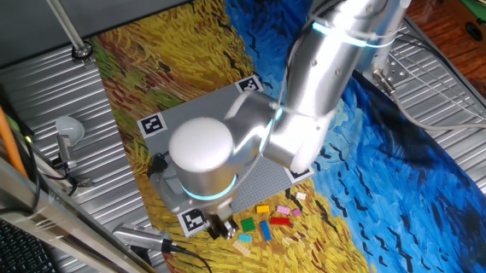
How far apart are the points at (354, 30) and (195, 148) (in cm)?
27.9
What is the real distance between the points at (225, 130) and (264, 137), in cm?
9.1
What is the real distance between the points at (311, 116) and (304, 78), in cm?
6.1
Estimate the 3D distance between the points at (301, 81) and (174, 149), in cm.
21.3
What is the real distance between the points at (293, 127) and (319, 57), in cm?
11.8
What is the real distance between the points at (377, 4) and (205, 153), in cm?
32.1
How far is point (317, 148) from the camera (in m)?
0.64
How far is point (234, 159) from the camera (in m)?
0.62
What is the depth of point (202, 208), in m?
0.72
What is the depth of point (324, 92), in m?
0.60
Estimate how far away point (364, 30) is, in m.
0.57
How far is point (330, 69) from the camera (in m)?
0.58
